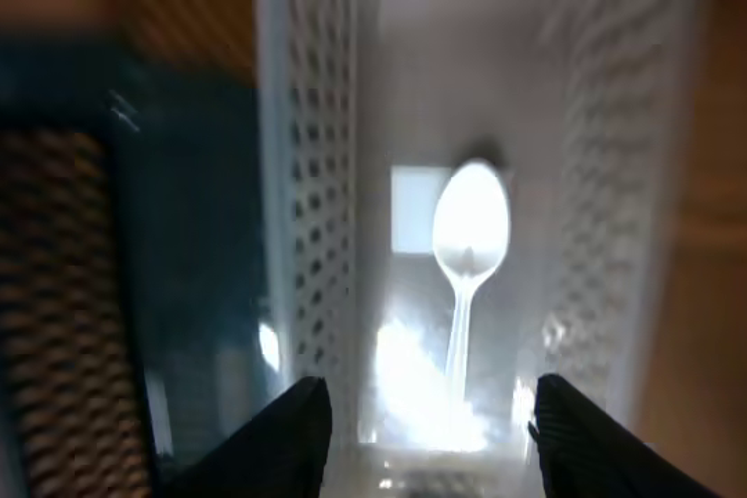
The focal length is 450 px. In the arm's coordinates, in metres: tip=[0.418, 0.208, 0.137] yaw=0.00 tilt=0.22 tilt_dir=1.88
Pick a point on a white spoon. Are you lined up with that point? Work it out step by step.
White spoon: pixel (471, 230)
Going straight down, the gripper lands at: (445, 251)
Offset right in the image ≈ 0.013 m
Offset up in the image ≈ 0.012 m
Image right, in the arm's axes = (cos(yaw), sin(yaw)) = (cos(0.00), sin(0.00)) = (1.000, 0.000)
Image up, in the arm's axes = (-sin(yaw), cos(yaw)) = (0.000, 1.000)
Move = offset right × image right + offset up × image up = 0.013 × (1.000, 0.000) + 0.012 × (0.000, 1.000) = (0.013, 0.012) m
Target = tip + move = (0.418, 0.208) + (0.013, 0.012) = (0.431, 0.220) m
Length of the move = √(0.013² + 0.012²) = 0.018 m
Lined up (within 0.02 m)? 0.018 < 0.02, so yes
